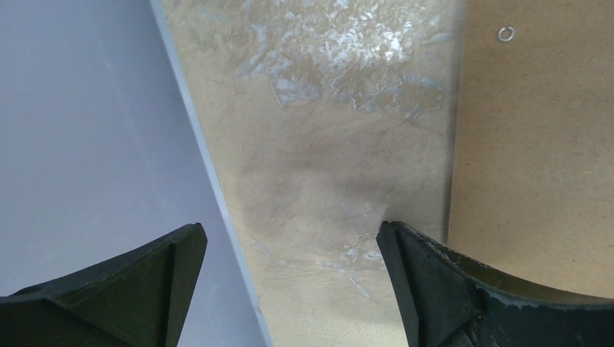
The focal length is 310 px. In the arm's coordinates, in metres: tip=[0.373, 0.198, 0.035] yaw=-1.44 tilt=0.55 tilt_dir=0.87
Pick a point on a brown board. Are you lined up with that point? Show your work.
Brown board: pixel (531, 210)
Where the gripper would land: (311, 209)
Gap right in the image ≈ 0.096 m
Gap up in the image ≈ 0.022 m
Image right, in the arm's axes = (cos(yaw), sin(yaw)) = (cos(-1.44), sin(-1.44)) = (0.130, -0.991)
Image up, in the arm's axes = (-sin(yaw), cos(yaw)) = (0.991, 0.130)
Move = gap right * image right + gap up * image up = 0.096 * (0.130, -0.991) + 0.022 * (0.991, 0.130) = (0.034, -0.092) m
Target = tip + move = (0.373, 0.198) + (0.034, -0.092) = (0.407, 0.106) m
Length of the move = sqrt(0.034^2 + (-0.092)^2) = 0.098 m
Lined up (within 0.02 m)? 0.098 >= 0.02, so no
